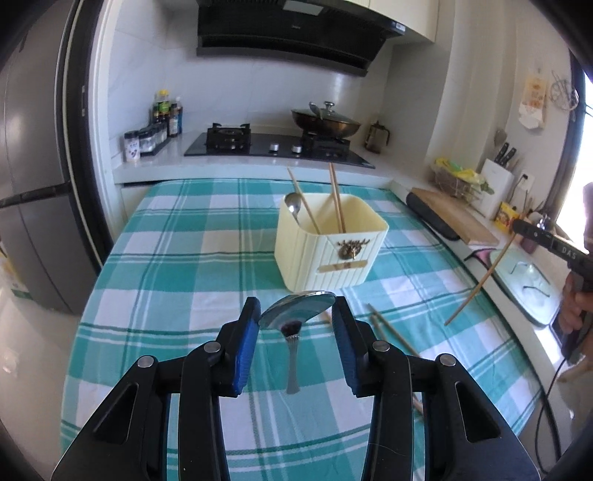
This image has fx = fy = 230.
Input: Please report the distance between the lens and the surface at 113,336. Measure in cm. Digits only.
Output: 24.3
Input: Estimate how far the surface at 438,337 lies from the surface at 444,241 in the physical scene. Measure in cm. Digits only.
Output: 36.0
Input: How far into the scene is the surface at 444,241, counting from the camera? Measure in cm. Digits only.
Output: 58.4
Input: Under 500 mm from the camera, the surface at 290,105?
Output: No
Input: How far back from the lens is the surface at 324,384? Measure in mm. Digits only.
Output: 261
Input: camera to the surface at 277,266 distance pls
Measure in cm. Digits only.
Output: 42.9
